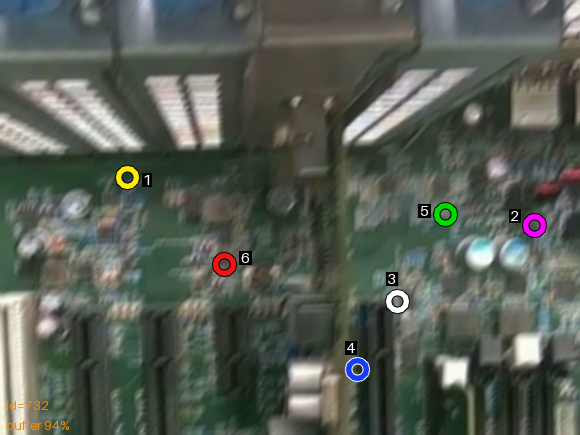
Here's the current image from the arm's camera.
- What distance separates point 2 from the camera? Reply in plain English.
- I'd estimate 0.214 m.
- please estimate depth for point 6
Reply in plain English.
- Approximately 0.207 m.
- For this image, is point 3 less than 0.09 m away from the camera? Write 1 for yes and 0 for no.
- 0
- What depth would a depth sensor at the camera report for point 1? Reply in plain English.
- Point 1 sits about 0.205 m away.
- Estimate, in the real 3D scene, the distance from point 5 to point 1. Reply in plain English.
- My estimate is 0.092 m.
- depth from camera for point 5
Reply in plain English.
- 0.212 m, roughly.
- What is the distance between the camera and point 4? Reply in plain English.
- Close to 0.206 m.
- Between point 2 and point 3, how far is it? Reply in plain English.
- Around 0.046 m, point to point.
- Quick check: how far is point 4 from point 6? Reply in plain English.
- They're about 0.048 m apart.
